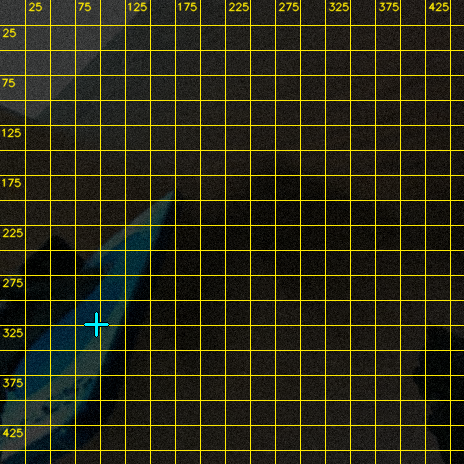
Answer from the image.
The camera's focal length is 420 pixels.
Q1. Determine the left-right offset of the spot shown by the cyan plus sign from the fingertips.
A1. left: 34 millimeters

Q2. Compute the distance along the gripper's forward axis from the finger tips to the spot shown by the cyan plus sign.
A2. 45 millimeters

